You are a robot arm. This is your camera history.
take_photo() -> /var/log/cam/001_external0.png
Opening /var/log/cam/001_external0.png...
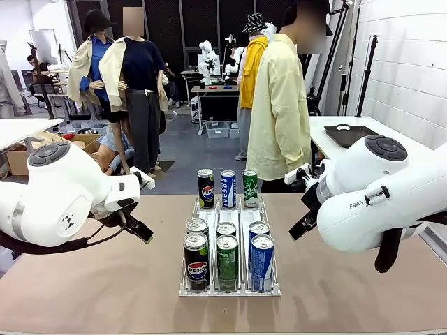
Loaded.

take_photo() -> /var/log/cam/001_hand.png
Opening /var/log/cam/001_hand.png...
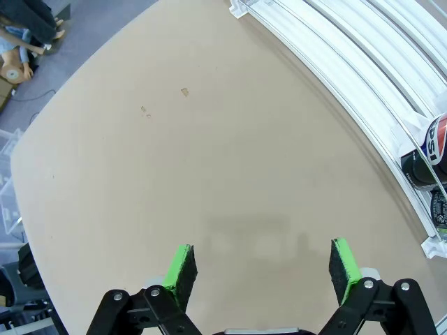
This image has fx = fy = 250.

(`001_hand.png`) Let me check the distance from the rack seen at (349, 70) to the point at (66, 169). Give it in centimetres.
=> 39.6 centimeters
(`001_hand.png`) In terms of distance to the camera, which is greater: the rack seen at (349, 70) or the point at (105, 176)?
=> The point at (105, 176)
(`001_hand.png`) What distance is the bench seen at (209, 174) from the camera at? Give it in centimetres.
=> 26.6 centimeters
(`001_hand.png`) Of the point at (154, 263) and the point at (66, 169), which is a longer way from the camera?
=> The point at (66, 169)
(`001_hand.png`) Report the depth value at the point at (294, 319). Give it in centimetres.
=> 22.0 centimeters
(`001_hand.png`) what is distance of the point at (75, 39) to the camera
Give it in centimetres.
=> 170.2 centimeters
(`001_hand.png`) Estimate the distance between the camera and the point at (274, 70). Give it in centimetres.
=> 26.4 centimeters
